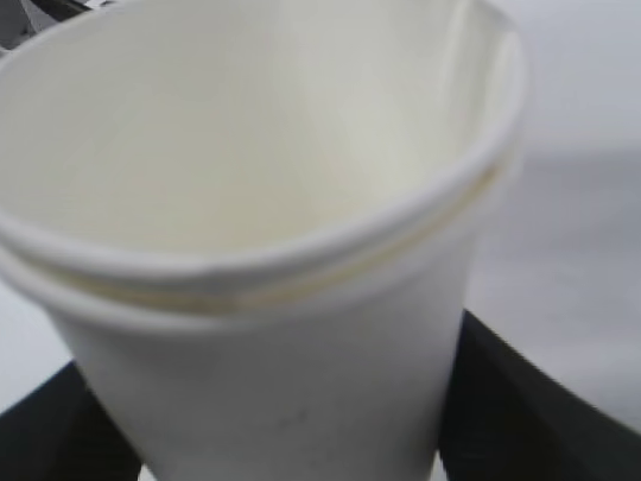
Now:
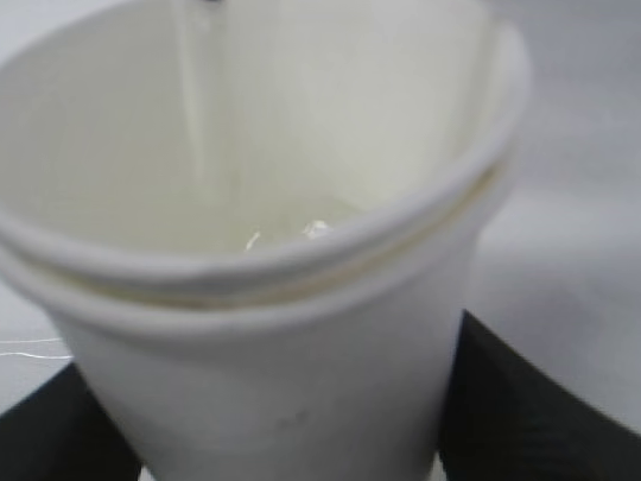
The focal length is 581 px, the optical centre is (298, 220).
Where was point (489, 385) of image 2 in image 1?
on the gripper
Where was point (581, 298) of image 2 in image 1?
hidden
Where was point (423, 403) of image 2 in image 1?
on the gripper
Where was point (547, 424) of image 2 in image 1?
on the gripper
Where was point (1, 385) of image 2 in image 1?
out of view
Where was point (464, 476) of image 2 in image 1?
on the gripper
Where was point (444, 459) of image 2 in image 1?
on the gripper
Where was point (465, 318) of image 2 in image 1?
on the gripper
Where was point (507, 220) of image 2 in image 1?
hidden
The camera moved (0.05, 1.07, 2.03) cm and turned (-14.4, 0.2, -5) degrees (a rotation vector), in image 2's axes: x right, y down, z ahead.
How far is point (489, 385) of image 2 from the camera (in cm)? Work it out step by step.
Same point in image 1: it moves with the camera, so can't triangulate
Estimated depth ≈ 9.0 cm
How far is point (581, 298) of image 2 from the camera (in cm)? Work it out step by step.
Same point in image 1: hidden, so can't triangulate
Estimated depth ≈ 17.4 cm
